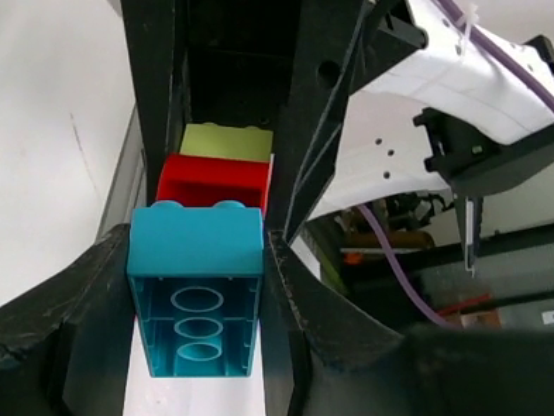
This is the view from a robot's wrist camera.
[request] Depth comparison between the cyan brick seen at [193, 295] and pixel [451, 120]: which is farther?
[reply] pixel [451, 120]
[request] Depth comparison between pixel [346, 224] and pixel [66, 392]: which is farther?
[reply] pixel [346, 224]
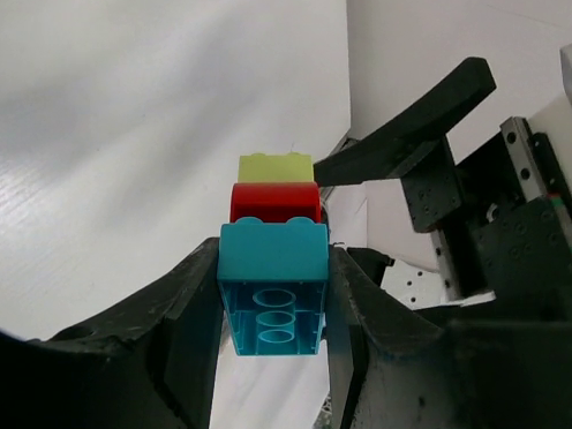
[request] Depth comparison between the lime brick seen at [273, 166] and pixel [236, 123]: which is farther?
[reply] pixel [236, 123]
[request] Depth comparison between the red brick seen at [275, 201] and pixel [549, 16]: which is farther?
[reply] pixel [549, 16]
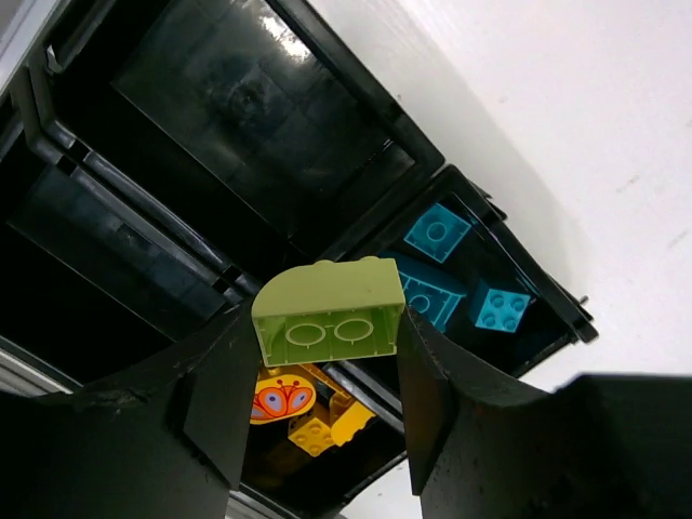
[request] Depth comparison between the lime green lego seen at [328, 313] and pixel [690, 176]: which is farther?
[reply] pixel [690, 176]
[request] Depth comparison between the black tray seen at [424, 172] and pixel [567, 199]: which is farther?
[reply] pixel [567, 199]
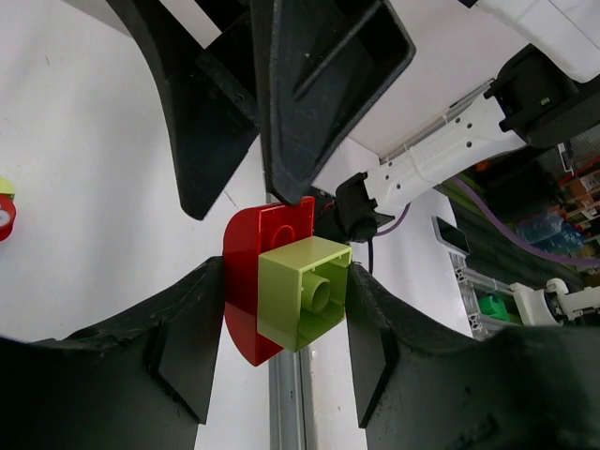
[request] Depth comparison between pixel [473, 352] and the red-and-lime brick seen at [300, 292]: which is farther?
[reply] the red-and-lime brick seen at [300, 292]
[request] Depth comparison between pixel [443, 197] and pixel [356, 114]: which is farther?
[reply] pixel [443, 197]
